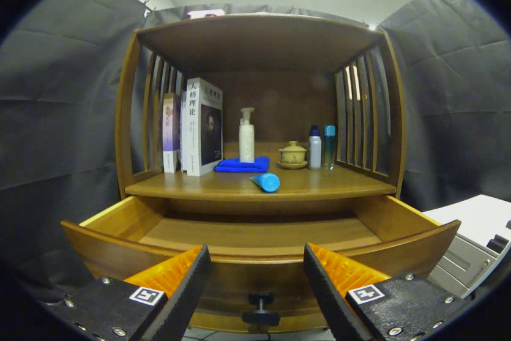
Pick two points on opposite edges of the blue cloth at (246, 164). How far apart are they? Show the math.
True size ≈ 13.7 cm
Edges: (217, 164), (268, 164)
Size in pixels = 268 - 217 = 51 px
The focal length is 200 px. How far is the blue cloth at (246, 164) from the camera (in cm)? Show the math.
Distance = focal length · true size / size in pixels = 200 · 13.7 / 51 = 53.7 cm
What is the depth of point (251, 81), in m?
0.638
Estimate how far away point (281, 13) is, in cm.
28.4
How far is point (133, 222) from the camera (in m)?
0.322
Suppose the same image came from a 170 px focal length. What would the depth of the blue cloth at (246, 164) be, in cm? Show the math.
Distance = focal length · true size / size in pixels = 170 · 13.7 / 51 = 45.7 cm
